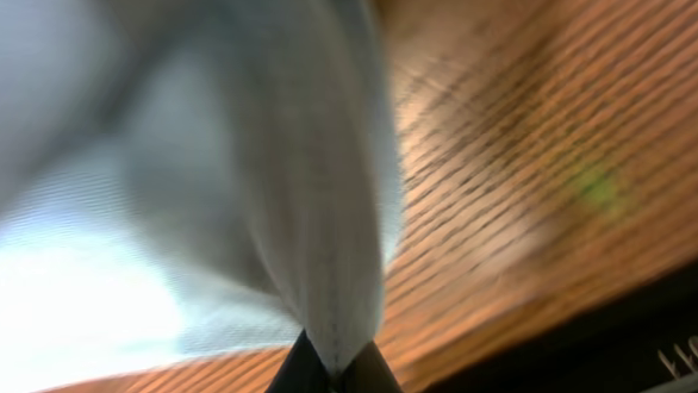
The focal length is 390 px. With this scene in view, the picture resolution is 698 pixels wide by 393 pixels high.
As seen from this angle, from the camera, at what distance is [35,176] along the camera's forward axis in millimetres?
75

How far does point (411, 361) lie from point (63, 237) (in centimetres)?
11.1

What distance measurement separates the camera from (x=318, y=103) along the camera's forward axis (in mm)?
73

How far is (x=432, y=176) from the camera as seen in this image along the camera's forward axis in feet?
0.29

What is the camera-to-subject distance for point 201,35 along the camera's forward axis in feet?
0.21

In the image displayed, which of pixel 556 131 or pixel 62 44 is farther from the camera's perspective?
pixel 556 131

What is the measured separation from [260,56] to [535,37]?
50 millimetres

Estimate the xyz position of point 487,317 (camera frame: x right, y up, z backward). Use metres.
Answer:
(0.044, -0.038, -0.123)

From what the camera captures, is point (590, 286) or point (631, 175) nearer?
point (631, 175)

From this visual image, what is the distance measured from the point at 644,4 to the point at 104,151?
105 mm

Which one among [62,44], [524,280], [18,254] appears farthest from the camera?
[524,280]

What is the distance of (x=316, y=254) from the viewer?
8.9 cm

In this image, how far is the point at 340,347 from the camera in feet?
0.25

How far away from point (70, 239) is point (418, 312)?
0.09 metres

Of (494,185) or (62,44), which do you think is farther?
(494,185)

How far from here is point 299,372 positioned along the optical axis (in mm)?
64

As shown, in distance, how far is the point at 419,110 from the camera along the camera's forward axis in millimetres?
78

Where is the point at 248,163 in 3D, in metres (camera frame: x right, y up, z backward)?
(-0.021, 0.007, -0.079)

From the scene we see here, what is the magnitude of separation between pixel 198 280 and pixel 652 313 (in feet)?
0.38

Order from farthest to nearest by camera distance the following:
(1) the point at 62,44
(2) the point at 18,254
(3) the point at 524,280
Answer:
(3) the point at 524,280
(2) the point at 18,254
(1) the point at 62,44

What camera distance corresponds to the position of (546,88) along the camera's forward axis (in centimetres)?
7.8

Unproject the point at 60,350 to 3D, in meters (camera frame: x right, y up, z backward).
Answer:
(-0.083, -0.044, -0.107)

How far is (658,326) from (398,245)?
69mm
